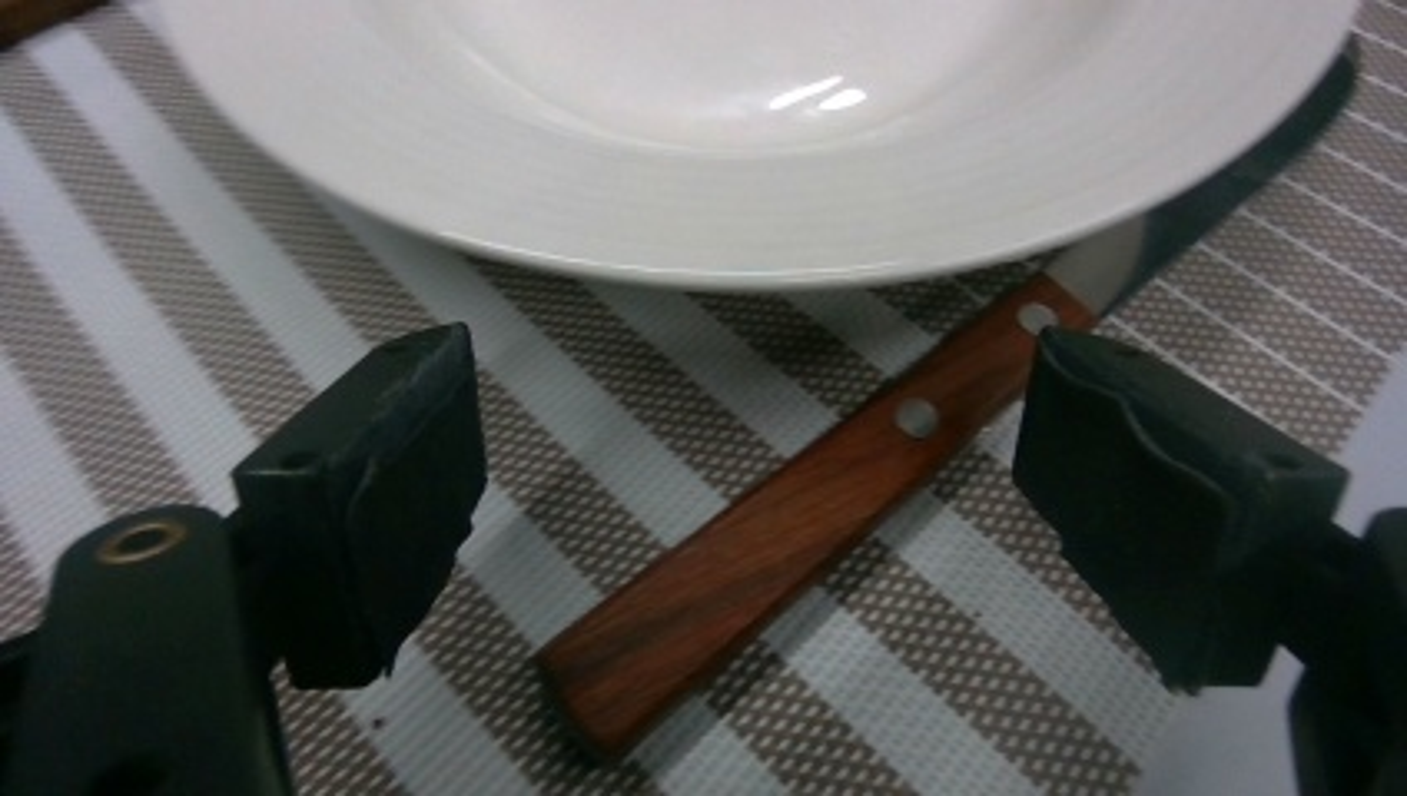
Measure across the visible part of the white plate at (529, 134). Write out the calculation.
Physical size: about 13.5 cm
Edges: (260, 144), (1249, 144)
Size in pixels = 1249 - 260 = 989 px
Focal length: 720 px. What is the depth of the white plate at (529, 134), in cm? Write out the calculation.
Depth = focal length * physical size / size in pixels = 720 * 13.5 / 989 = 9.8 cm
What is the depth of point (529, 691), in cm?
9.9
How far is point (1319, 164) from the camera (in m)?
0.137
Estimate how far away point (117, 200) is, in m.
0.139
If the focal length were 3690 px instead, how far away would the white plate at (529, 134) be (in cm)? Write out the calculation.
Depth = focal length * physical size / size in pixels = 3690 * 13.5 / 989 = 50.4 cm
